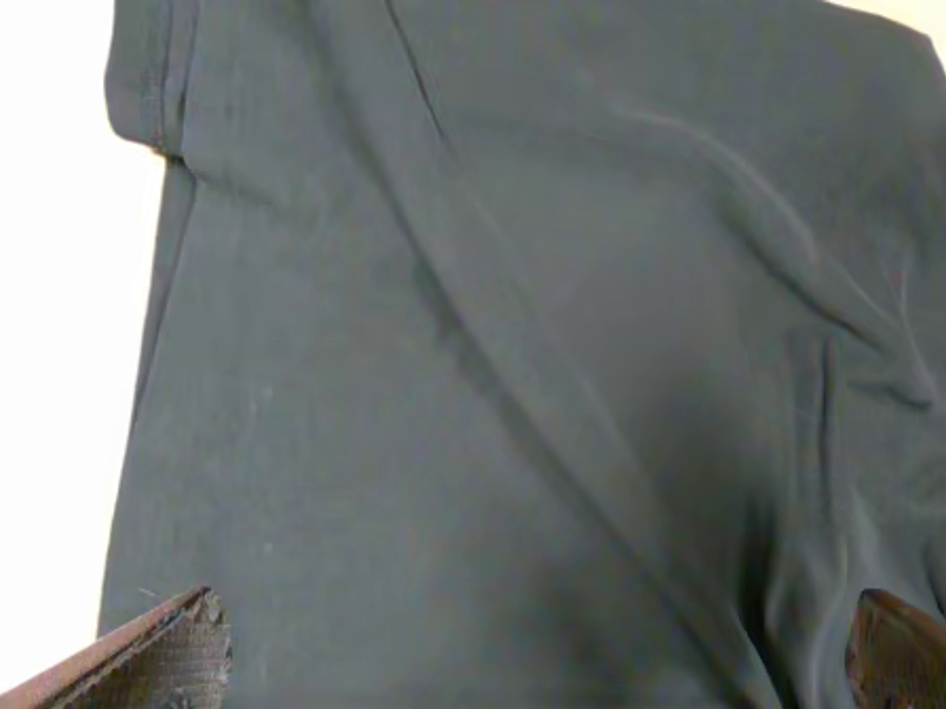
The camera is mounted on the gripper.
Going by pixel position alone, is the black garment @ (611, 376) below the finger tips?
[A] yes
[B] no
B
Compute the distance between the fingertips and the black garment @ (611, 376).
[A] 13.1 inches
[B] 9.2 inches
B
